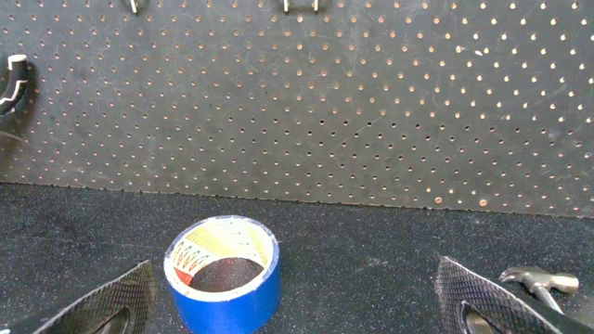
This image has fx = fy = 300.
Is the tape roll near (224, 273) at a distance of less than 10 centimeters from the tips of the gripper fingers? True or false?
false

